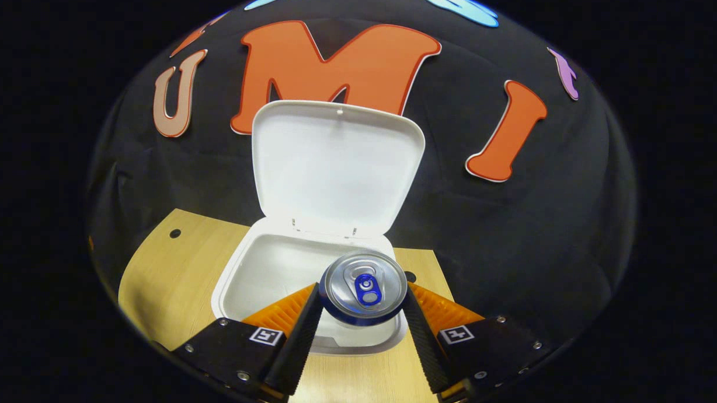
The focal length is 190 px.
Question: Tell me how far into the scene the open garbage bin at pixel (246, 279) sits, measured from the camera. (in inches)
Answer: around 7.1 inches

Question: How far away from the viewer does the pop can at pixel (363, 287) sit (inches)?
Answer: around 4.2 inches

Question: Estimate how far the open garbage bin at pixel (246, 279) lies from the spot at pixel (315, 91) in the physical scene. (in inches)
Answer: around 13.3 inches

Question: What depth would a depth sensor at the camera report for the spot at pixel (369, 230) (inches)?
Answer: around 9.8 inches

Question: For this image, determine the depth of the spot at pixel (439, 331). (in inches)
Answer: around 2.4 inches

